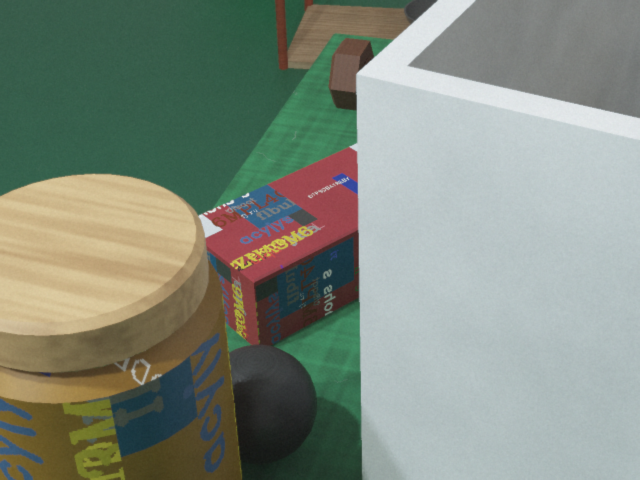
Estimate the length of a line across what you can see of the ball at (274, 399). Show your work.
Physical size ≈ 3.7 cm
Edge pixels: (269, 346), (281, 458)
Apparent size = √((281 - 269)² + (458 - 346)²) = 113 px
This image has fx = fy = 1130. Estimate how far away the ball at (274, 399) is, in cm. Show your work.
Depth = focal length · physical size / apparent size = 1130 · 3.7 / 113 = 37.0 cm
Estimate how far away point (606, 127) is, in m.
0.229
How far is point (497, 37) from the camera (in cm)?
30.2
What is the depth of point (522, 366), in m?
0.273
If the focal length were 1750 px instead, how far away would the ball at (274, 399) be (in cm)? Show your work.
Depth = focal length · physical size / apparent size = 1750 · 3.7 / 113 = 57.3 cm
